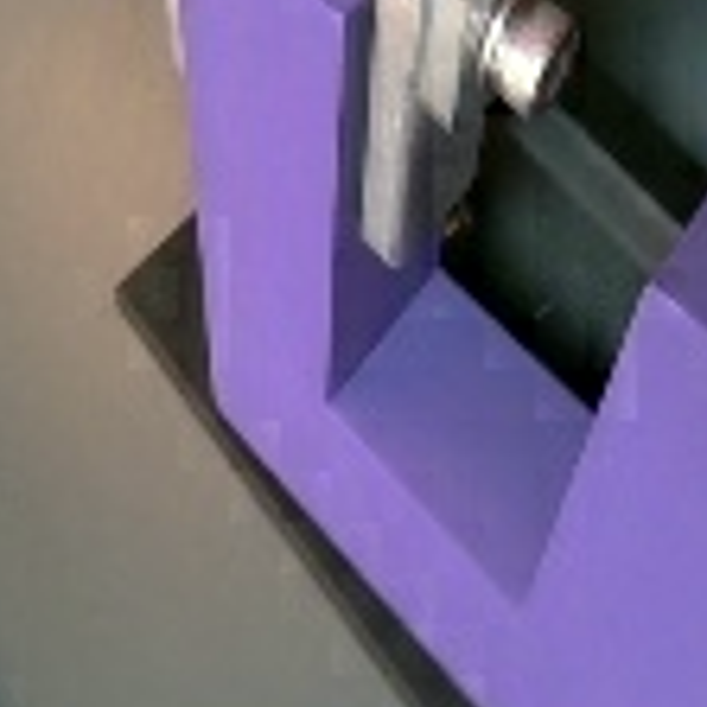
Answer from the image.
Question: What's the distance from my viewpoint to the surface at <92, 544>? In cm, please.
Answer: 28

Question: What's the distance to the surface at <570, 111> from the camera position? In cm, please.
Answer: 17

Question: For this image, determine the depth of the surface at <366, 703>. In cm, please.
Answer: 24

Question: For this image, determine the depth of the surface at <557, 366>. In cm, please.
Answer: 20

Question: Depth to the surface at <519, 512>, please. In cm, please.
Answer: 16

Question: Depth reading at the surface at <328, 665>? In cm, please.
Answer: 24

